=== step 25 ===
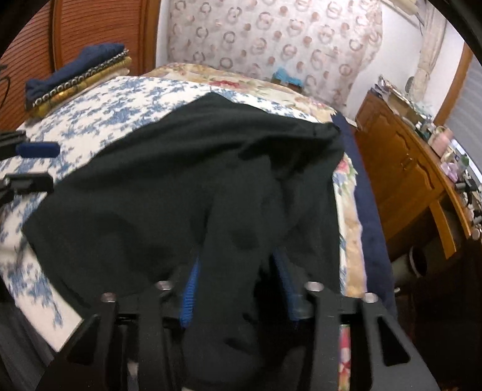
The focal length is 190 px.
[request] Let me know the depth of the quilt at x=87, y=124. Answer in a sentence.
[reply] From the viewpoint of this photo, the quilt at x=87, y=124 is 21.5 cm away.
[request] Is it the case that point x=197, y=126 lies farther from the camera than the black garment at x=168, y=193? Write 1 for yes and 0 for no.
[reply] 1
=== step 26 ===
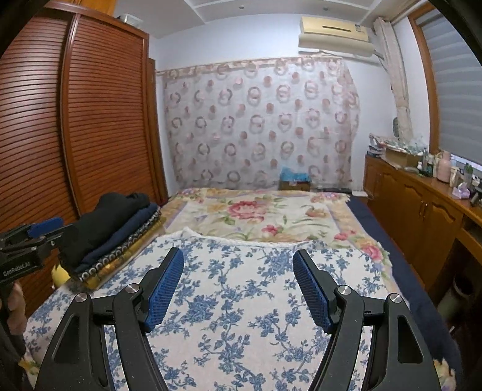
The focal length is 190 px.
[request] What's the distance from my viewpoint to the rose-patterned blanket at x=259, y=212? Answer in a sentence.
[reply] The depth of the rose-patterned blanket at x=259, y=212 is 121.3 cm.
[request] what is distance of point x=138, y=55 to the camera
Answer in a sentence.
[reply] Measured from the camera, point x=138, y=55 is 94.1 cm away.
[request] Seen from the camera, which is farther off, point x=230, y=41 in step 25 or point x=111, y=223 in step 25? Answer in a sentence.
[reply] Comparing how far point x=230, y=41 in step 25 and point x=111, y=223 in step 25 are from the camera, the farther is point x=230, y=41 in step 25.
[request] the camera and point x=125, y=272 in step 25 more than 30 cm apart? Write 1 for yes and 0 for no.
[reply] 0
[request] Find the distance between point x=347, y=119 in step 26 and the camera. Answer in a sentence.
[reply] The z-distance from the camera to point x=347, y=119 in step 26 is 172.3 cm.
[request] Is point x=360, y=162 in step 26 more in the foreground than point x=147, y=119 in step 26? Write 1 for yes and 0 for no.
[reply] 0
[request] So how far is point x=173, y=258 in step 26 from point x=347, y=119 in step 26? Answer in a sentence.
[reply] In the real scene, point x=173, y=258 in step 26 and point x=347, y=119 in step 26 are separated by 218.8 cm, point to point.
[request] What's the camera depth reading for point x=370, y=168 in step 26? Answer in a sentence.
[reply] The camera is separated from point x=370, y=168 in step 26 by 176.5 cm.
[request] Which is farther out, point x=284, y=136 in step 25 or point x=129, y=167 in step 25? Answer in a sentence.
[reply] For point x=284, y=136 in step 25 versus point x=129, y=167 in step 25, the deeper object is point x=284, y=136 in step 25.
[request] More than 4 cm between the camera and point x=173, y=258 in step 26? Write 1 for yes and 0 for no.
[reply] 1
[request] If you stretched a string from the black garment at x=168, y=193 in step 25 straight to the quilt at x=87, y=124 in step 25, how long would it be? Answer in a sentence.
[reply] The segment joining the black garment at x=168, y=193 in step 25 and the quilt at x=87, y=124 in step 25 has a length of 22.1 cm.
